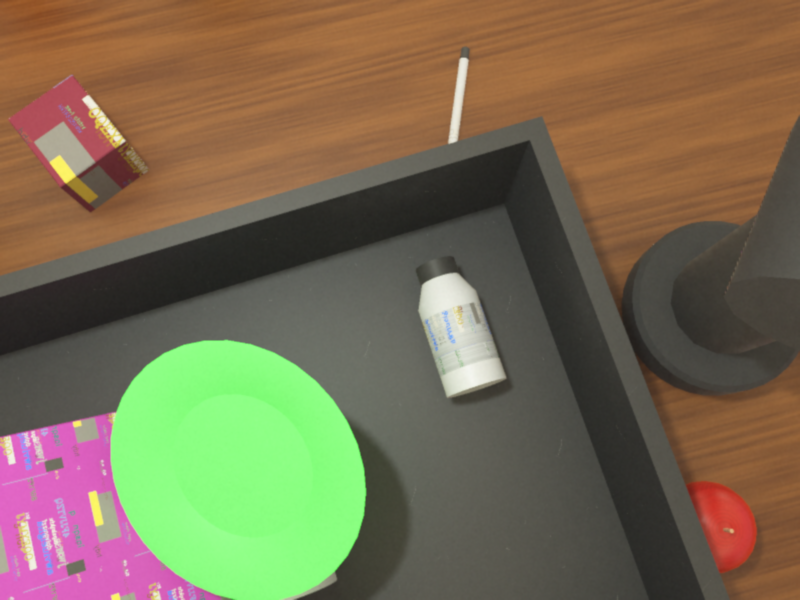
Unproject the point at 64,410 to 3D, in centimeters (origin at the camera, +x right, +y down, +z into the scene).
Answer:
(-24.6, 8.1, 55.3)

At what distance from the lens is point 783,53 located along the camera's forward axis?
62.2 cm

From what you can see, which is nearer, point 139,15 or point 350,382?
point 350,382

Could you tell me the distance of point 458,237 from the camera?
583 mm

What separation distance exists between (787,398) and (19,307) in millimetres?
540

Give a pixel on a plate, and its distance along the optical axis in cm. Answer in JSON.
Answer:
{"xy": [238, 470], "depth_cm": 45.2}

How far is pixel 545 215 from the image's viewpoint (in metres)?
0.491

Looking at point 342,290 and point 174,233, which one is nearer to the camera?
point 174,233

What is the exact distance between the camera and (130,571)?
1.497ft

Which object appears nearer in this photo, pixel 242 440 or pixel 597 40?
pixel 242 440

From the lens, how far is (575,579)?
1.735 ft

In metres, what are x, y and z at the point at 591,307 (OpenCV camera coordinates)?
(0.116, 0.005, 0.456)

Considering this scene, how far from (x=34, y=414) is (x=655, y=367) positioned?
455mm

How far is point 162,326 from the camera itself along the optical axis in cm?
56.7

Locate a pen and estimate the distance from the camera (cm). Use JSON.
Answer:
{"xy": [459, 95], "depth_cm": 60.5}

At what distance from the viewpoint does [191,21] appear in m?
0.626

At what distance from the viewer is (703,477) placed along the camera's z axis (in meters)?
0.547

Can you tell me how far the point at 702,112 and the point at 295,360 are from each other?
381mm

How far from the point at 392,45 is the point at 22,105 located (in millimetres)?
304
